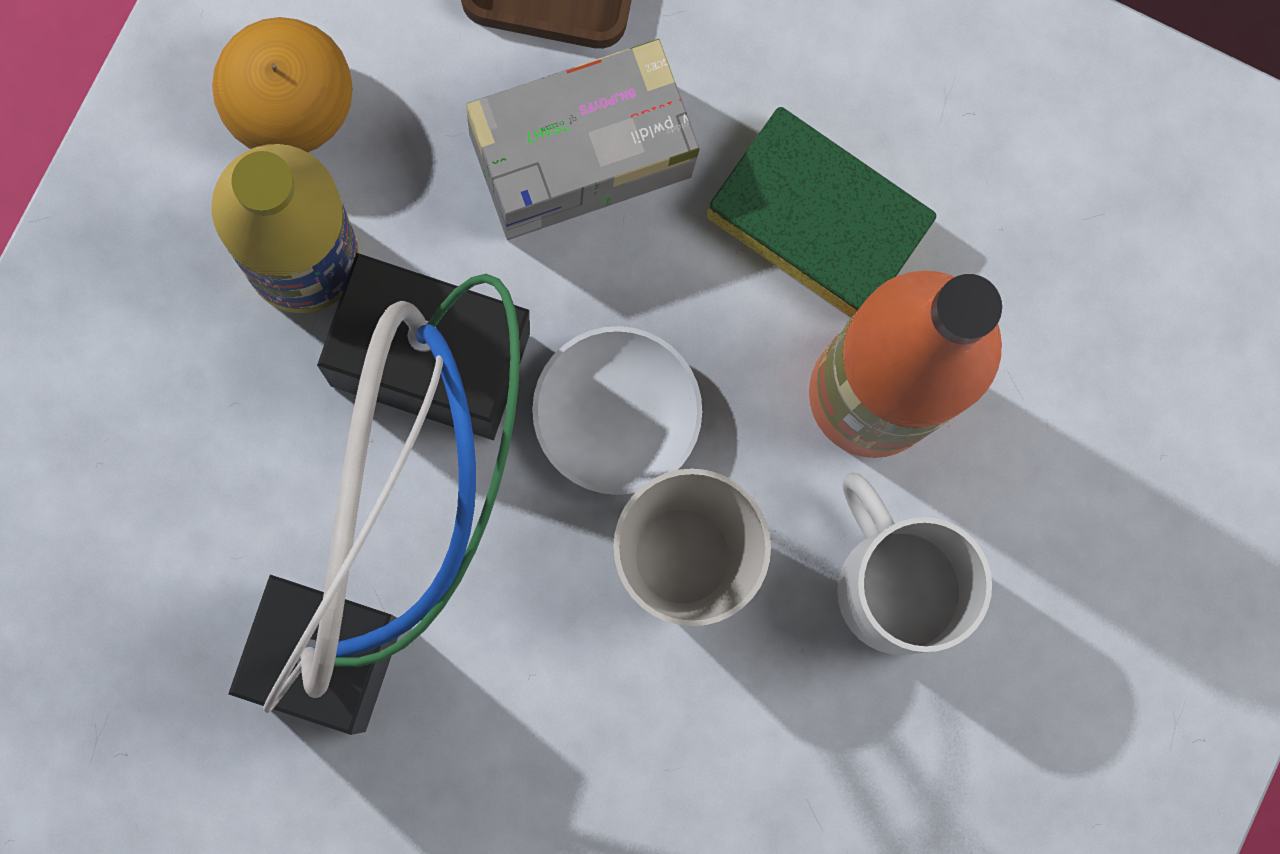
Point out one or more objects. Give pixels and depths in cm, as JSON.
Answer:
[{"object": "sponge", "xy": [819, 212], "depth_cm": 132.9}, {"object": "box", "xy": [582, 139], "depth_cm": 128.6}]

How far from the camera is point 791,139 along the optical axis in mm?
1333

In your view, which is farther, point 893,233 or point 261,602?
point 893,233

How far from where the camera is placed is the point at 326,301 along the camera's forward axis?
132.6 centimetres

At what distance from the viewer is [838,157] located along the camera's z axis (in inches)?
52.49

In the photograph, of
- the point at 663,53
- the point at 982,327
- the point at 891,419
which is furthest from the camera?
the point at 663,53

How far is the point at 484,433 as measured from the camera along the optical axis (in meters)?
1.314

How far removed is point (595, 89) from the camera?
1290 mm

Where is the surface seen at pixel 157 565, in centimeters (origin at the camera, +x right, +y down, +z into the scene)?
(-27.5, 7.9, 132.1)

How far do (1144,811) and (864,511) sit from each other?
237mm

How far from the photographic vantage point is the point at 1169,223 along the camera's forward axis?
1.371 m

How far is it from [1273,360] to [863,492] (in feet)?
0.913

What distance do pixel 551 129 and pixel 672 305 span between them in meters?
0.134

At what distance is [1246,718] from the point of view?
1.339m

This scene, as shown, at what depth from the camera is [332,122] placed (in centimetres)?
130.7

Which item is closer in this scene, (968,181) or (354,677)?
(354,677)

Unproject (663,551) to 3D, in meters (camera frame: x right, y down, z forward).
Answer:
(0.014, 0.072, 1.331)

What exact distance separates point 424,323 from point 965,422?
33.2 centimetres
